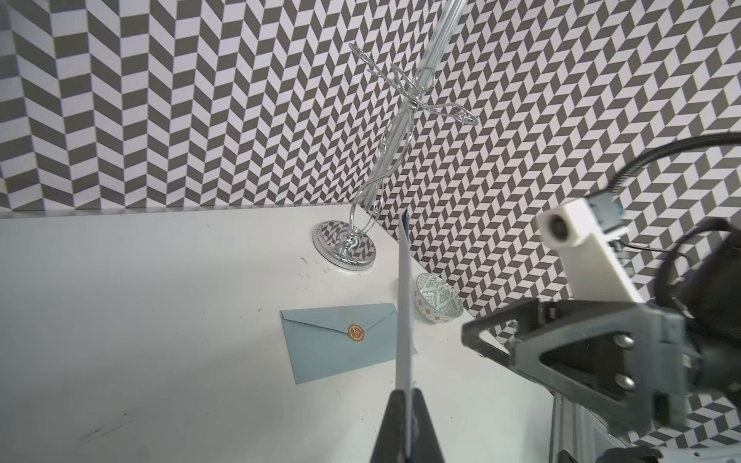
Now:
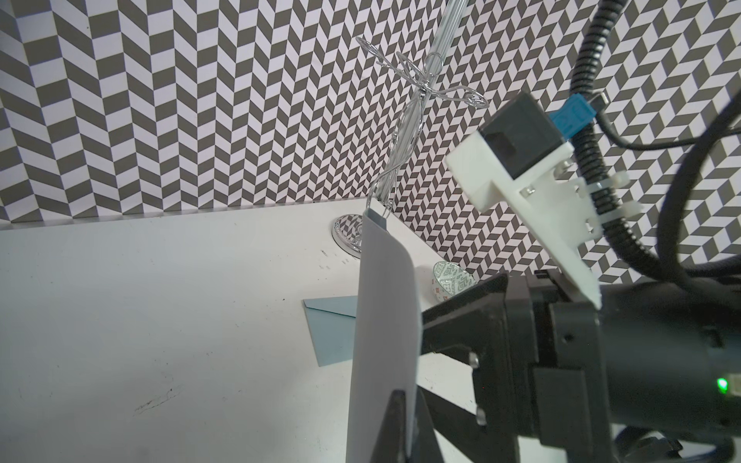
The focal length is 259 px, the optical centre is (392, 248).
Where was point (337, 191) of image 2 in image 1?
[319, 195]
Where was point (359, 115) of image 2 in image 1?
[346, 121]
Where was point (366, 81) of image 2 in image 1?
[356, 87]
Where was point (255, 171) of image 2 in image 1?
[233, 170]
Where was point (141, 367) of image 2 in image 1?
[88, 389]
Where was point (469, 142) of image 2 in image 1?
moved
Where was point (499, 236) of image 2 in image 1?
[480, 250]
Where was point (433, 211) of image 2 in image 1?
[416, 221]
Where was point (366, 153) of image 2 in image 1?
[352, 158]
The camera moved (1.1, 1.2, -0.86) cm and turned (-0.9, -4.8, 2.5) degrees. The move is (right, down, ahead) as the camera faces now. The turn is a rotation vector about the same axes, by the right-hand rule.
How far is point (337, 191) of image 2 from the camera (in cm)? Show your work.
Same point in image 1: (319, 195)
Lens distortion: small
Corrected for the turn = (319, 195) rotated by (0.9, 4.8, -2.5) degrees = (339, 195)
Disparity in y = 195 − 191 = 4 px, too small to triangulate
Depth by eye ≈ 72.0 cm
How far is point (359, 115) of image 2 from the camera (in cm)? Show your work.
Same point in image 1: (346, 121)
Lens distortion: small, but non-square pixels can throw off triangulation
Depth by eye ≈ 62.4 cm
